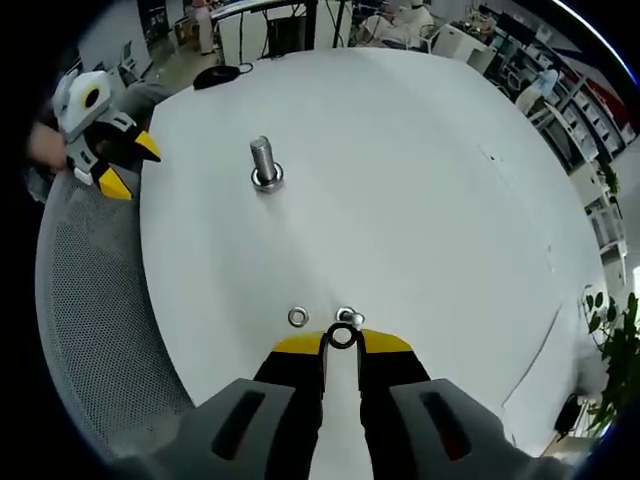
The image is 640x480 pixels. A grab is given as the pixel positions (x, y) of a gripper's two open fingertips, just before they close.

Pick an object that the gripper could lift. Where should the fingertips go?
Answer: [[246, 168], [283, 156]]

